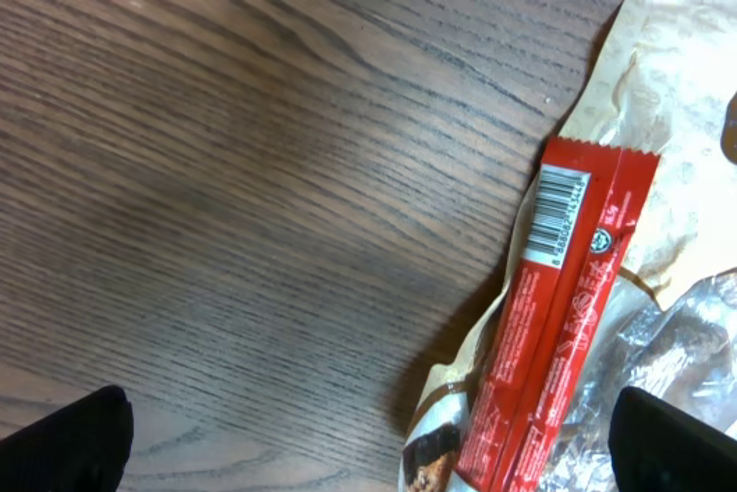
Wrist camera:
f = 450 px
[request] How far the fingers are from the red bar wrapper located at (x=588, y=213), in centimeters?
[reply] Estimated at 9.9 centimetres.
[request] Say whether the barcode located at (x=563, y=183) is less than 20 centimetres from the pincer tips. Write 1 for yes and 0 for no.
[reply] 1
